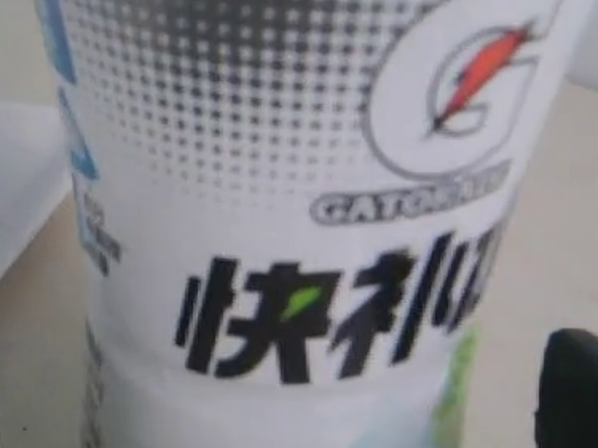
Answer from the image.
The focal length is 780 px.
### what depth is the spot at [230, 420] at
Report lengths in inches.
3.9

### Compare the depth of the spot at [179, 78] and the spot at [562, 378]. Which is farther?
spot at [562, 378]

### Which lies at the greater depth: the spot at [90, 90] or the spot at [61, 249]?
spot at [61, 249]

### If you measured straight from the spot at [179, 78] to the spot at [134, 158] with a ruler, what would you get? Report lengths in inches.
0.5

